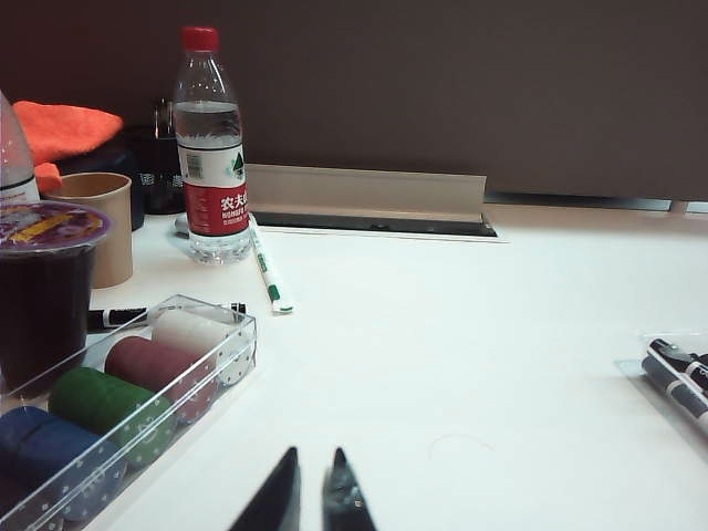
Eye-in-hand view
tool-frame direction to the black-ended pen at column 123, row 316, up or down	down
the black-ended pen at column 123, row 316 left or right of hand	left
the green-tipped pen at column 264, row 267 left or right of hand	left
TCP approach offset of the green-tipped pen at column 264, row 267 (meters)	0.39
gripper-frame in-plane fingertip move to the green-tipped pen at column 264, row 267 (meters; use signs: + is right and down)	(-0.10, 0.17)
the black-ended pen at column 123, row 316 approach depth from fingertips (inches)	11
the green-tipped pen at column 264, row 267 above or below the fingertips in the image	above
